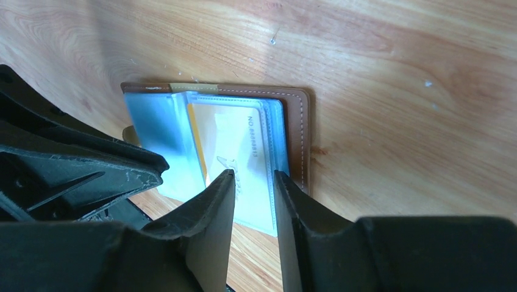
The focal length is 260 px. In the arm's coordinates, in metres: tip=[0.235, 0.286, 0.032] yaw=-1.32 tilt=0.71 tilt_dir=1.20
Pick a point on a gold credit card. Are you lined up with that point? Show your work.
Gold credit card: at (227, 129)
Going straight down, the gripper lands at: (255, 168)
Gap right in the picture ≈ -0.019 m
Gap up in the picture ≈ 0.021 m
Picture right, in the arm's axes = (cos(yaw), sin(yaw)) = (cos(-1.32), sin(-1.32)) = (0.248, -0.969)
Picture up, in the arm's axes = (-sin(yaw), cos(yaw)) = (0.969, 0.248)
Move = gap right * picture right + gap up * picture up = -0.019 * (0.248, -0.969) + 0.021 * (0.969, 0.248) = (0.016, 0.024) m
Target = tip + move = (0.235, 0.286) + (0.016, 0.024) = (0.251, 0.310) m
Distance to move = sqrt(0.016^2 + 0.024^2) = 0.029 m
Lined up (within 0.02 m)? 0.029 >= 0.02, so no
